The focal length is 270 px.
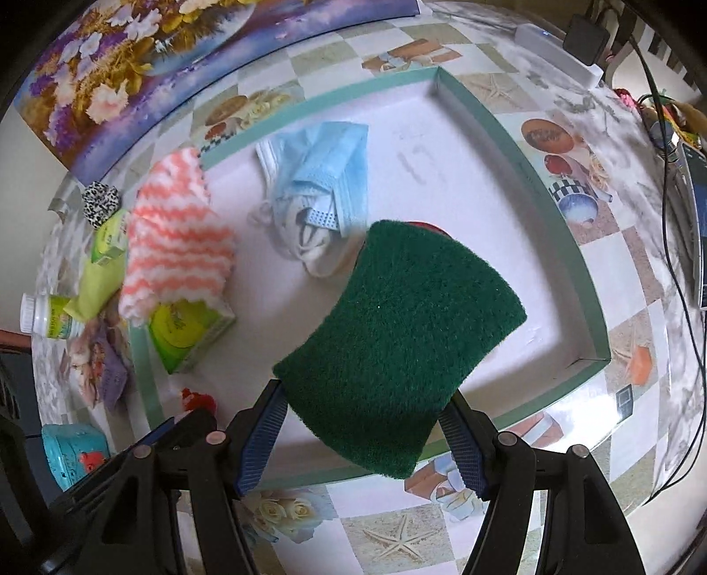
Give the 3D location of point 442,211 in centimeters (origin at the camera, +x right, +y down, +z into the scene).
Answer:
(5.1, -6.1, 15.2)

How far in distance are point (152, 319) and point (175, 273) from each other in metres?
0.047

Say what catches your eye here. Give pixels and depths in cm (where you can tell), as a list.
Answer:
- green-faced yellow sponge [398, 354]: 9.9 cm
- floral painting [111, 67]
- checkered tablecloth [613, 271]

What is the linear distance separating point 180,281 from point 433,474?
189 mm

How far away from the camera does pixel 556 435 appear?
4.93 inches

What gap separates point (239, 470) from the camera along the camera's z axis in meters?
0.062

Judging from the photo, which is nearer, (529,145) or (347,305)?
(347,305)

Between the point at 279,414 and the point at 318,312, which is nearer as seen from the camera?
the point at 279,414

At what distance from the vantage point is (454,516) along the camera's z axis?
12.9cm

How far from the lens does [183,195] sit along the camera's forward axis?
142mm

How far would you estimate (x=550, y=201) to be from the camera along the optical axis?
11.7 centimetres

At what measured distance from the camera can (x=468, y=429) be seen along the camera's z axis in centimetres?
7.8

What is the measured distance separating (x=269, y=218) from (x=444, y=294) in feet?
0.435

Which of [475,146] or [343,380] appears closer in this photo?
[343,380]

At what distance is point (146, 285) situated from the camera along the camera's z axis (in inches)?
5.53

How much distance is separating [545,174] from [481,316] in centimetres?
14.7

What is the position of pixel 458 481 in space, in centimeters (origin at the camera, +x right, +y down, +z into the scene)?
(6.0, 10.3, 13.3)

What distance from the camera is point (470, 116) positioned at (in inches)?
5.83
